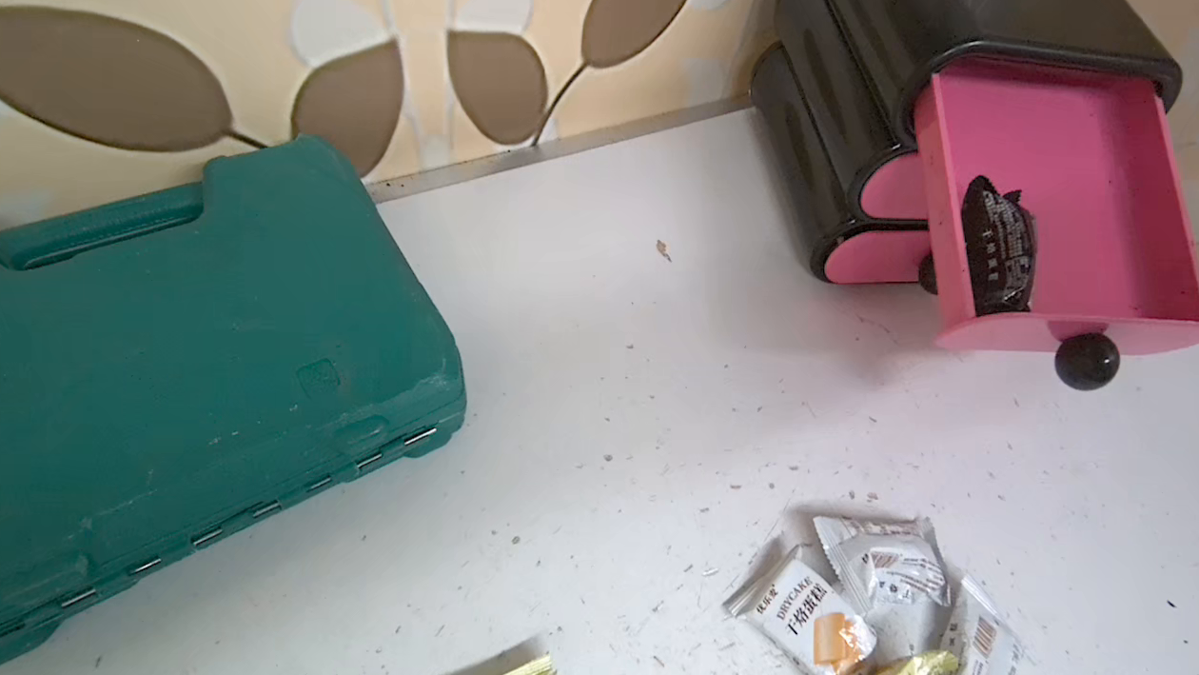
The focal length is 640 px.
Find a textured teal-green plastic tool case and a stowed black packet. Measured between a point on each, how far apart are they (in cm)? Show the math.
Textured teal-green plastic tool case: at (77, 389), depth ≈ 27.8 cm
Stowed black packet: at (997, 223), depth ≈ 34.3 cm
Gap in the image plane ≈ 44.4 cm
Depth gap = 34.3 − 27.8 = 6.5 cm
Distance = √(gap in the image plane² + depth gap²) = √(44.4² + 6.5²) = 44.9 cm
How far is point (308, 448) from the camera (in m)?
0.296
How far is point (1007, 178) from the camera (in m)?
0.383
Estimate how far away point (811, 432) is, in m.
0.424
